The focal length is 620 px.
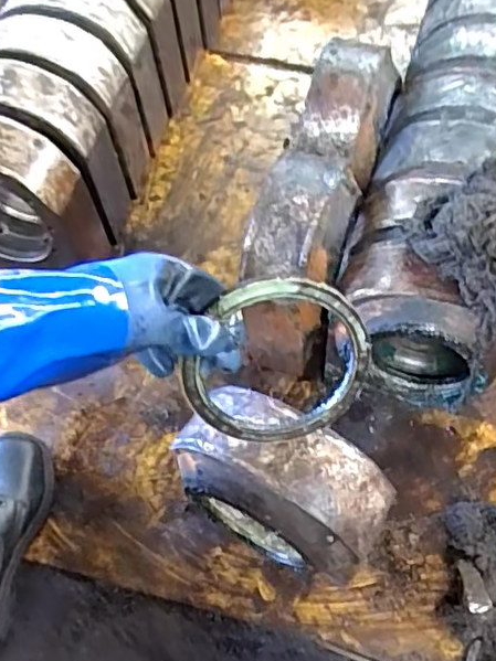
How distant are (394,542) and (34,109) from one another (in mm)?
730

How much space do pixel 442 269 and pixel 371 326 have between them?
9.7cm

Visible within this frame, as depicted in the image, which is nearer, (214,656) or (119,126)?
(214,656)

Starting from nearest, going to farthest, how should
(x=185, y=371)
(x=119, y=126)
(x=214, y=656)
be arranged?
(x=185, y=371)
(x=214, y=656)
(x=119, y=126)

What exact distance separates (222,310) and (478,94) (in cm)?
53.1

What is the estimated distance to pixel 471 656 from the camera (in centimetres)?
64.9

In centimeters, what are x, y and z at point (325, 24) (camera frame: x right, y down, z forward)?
(16.4, -59.6, 132.4)

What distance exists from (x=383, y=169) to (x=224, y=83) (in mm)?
542

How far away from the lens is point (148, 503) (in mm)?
801

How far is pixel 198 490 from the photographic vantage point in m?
0.60

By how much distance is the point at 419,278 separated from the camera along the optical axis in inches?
26.57

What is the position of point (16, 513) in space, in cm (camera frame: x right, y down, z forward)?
(-26.8, 22.0, 72.0)

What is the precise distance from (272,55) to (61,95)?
52.3 cm

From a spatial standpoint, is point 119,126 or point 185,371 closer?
point 185,371

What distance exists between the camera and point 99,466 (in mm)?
839

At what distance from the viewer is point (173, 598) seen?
2.388ft

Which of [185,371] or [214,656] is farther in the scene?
[214,656]

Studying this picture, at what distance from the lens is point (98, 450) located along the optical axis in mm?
850

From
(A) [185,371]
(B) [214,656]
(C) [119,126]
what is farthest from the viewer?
(C) [119,126]

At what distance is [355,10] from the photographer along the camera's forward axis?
4.396 feet

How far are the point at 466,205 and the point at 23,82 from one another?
0.61 meters

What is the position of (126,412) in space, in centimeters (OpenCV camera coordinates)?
(-16.8, 12.3, 87.9)

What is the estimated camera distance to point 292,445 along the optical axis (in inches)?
22.37
